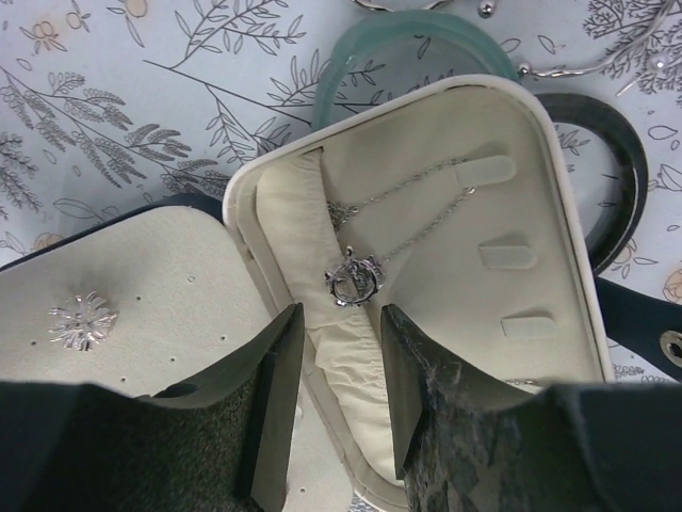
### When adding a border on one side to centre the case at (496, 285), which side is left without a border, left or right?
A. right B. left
B

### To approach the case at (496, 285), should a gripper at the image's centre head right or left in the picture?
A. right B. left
A

